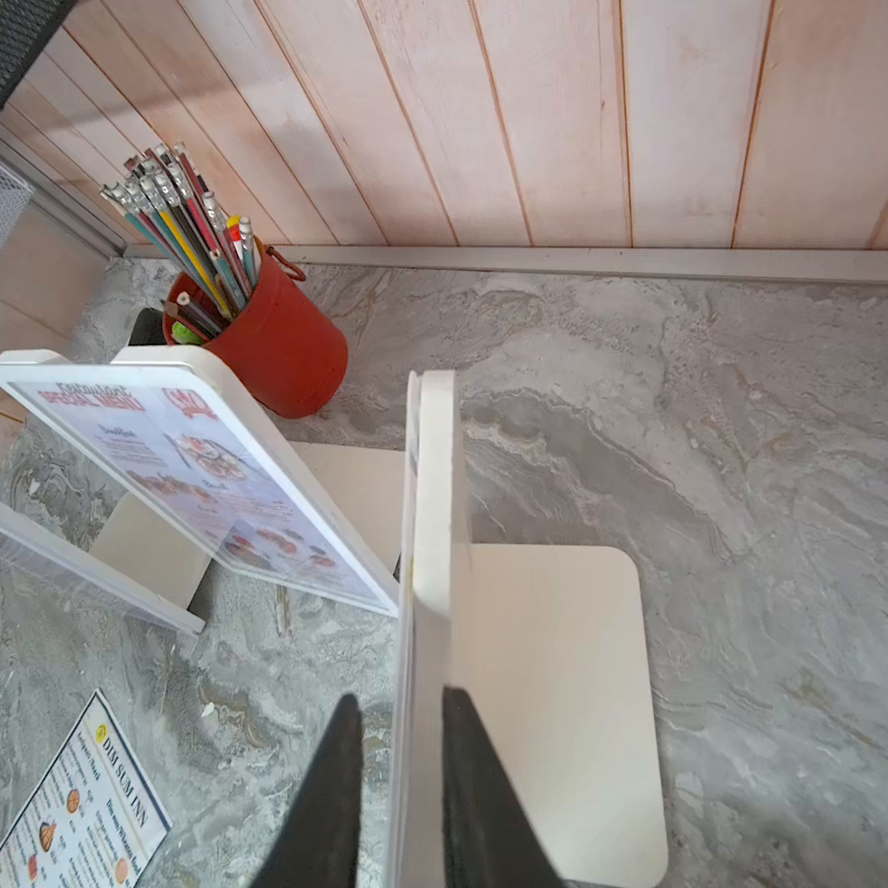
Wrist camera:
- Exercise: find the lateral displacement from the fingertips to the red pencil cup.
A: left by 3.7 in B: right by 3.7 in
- A: left by 3.7 in
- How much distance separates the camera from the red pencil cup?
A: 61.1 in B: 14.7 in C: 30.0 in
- B: 14.7 in
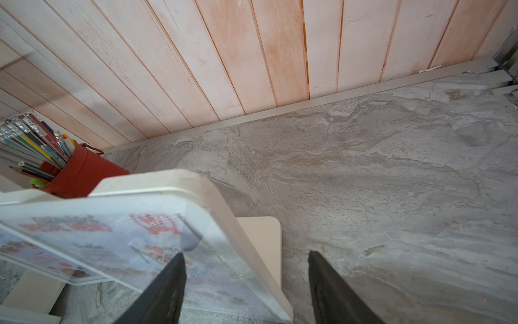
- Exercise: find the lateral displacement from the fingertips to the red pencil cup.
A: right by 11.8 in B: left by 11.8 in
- B: left by 11.8 in
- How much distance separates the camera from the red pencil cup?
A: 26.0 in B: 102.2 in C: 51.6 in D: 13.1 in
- D: 13.1 in
